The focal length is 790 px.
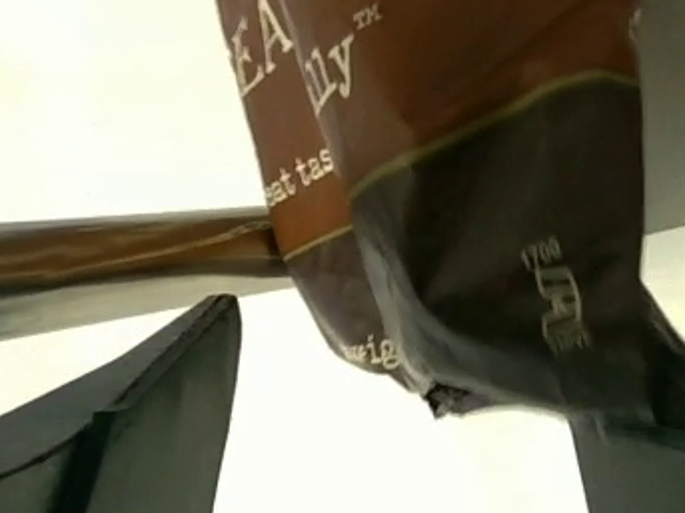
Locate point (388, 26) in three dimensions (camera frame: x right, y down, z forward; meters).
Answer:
(0.007, -0.035, 0.118)

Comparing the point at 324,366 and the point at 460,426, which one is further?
the point at 324,366

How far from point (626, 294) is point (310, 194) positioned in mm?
91

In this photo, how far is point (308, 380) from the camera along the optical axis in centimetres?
37.8

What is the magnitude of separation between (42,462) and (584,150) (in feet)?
0.258

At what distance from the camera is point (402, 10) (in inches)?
4.58

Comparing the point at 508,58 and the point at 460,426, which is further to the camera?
the point at 460,426

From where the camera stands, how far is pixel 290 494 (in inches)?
15.65

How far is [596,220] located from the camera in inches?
4.29

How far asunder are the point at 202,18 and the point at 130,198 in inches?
5.05

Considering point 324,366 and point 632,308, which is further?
point 324,366

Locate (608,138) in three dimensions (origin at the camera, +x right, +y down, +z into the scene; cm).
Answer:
(3.8, -1.7, 10.9)

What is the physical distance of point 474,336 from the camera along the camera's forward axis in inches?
4.48

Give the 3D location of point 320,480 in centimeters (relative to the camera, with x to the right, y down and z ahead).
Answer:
(-1.0, 10.6, 37.9)

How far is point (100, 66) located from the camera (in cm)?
49.9

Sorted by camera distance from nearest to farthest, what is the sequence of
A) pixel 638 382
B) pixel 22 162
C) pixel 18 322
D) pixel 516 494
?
pixel 638 382 < pixel 18 322 < pixel 516 494 < pixel 22 162

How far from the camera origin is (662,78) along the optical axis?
171 mm

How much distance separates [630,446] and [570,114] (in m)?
0.047

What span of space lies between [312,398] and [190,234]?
194 millimetres

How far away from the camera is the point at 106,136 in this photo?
0.503 meters

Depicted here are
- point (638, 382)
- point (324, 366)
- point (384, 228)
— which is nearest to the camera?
point (638, 382)

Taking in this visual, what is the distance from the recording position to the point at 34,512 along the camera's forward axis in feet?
0.241

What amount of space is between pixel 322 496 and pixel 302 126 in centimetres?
24.6
